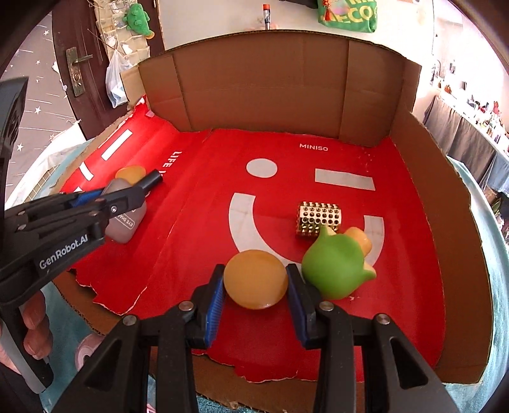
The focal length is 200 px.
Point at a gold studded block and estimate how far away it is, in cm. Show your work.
Location: (318, 219)
Edges: (296, 218), (341, 221)
Apparent size = √((341 - 296)² + (221 - 218)²) = 45 px
Real size ≈ 3.2 cm
Depth = focal length · real size / apparent size = 200 · 3.2 / 45 = 14.2 cm
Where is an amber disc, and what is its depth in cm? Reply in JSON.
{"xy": [255, 279], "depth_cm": 10.8}
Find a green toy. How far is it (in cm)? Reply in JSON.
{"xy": [337, 267], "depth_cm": 9.6}
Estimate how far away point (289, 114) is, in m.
0.214
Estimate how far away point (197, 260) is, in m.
0.138
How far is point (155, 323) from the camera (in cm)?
6.9
